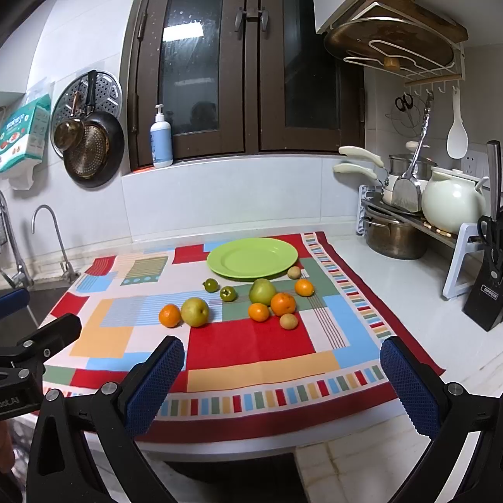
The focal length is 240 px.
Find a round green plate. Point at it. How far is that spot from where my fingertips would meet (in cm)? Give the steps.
Where the fingertips would meet: pixel (284, 331), depth: about 12.9 cm
Round green plate: pixel (252, 257), depth: about 59.7 cm
Forward = object depth - fingertip depth = 59.7 - 12.9 = 46.8 cm
Right of the fingertips: about -7.8 cm
Down from the fingertips: about -5.8 cm
Total distance = sqrt(forward^2 + right^2 + down^2) = sqrt(46.8^2 + (-7.8)^2 + (-5.8)^2) = 47.8 cm
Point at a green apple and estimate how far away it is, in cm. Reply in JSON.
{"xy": [194, 311], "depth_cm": 35.3}
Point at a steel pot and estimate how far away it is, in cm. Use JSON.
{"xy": [394, 238], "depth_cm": 57.8}
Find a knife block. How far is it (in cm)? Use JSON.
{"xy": [484, 310], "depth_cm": 32.7}
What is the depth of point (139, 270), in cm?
55.0
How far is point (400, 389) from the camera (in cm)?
8.5
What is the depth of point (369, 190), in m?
0.673
